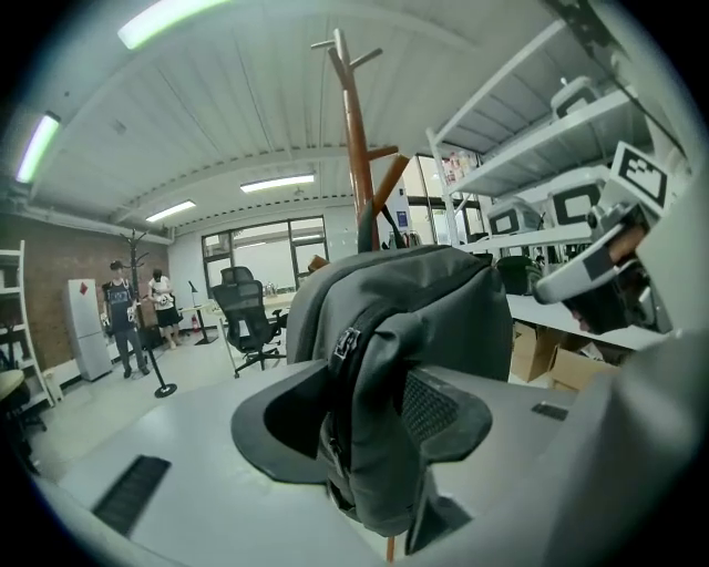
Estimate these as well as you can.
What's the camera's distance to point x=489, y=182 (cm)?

Approximately 80.5 centimeters

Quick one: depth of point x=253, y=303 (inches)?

Approximately 56.1 inches

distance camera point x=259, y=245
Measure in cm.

Approximately 374.3 centimeters

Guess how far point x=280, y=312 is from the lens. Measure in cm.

Approximately 185.4 centimeters

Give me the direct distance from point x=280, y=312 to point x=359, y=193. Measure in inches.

Approximately 75.7 inches

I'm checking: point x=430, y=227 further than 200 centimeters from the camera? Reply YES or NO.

YES

